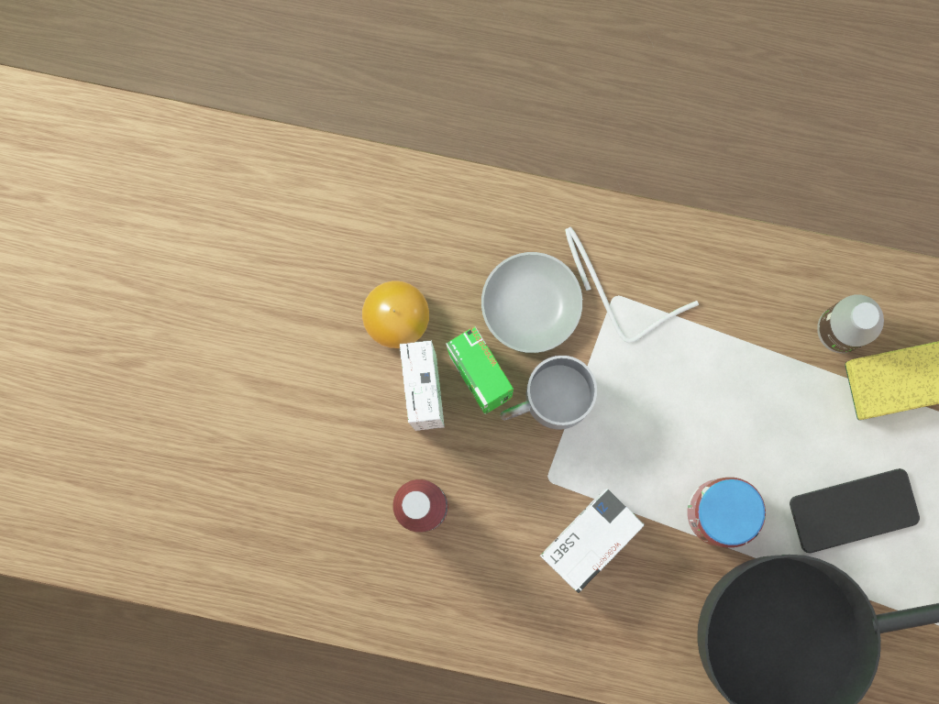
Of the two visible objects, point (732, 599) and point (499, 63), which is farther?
point (499, 63)

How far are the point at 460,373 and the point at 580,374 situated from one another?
5.84 inches

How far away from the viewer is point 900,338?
7.804 feet

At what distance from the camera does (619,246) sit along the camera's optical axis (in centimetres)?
239.2

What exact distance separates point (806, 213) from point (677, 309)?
79.8cm

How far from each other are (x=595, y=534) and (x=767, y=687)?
0.285m

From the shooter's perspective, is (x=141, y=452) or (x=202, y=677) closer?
(x=141, y=452)

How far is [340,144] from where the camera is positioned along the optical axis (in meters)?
2.407

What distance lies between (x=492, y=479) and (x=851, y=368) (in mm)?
448

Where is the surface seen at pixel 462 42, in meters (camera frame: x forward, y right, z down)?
(3.136, -0.011, -0.494)

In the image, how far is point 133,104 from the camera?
7.922ft

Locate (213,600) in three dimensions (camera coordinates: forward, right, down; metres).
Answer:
(2.361, -0.308, 0.299)

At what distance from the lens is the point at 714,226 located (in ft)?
7.851

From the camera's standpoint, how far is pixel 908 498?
7.717ft

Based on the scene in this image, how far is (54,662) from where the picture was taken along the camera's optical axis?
3059 mm

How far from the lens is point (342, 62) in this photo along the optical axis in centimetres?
313.6

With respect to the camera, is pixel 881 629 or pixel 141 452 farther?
pixel 141 452
